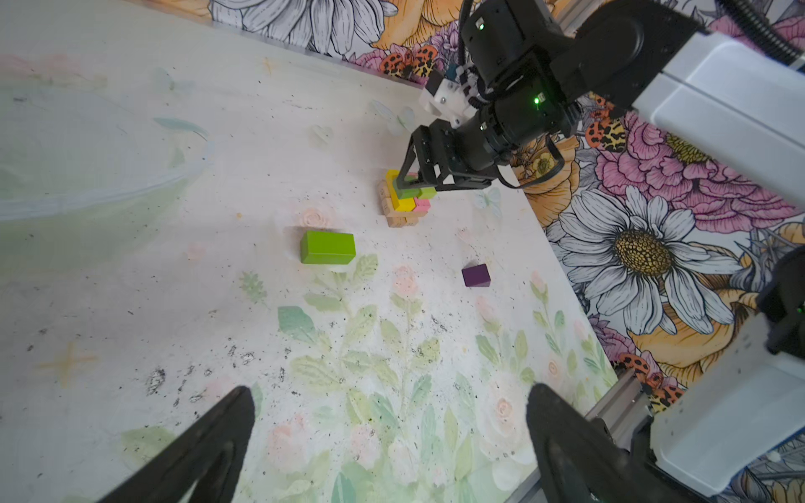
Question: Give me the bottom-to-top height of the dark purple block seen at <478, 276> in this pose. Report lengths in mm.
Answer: 26 mm

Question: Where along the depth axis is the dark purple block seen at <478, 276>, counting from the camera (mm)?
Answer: 471 mm

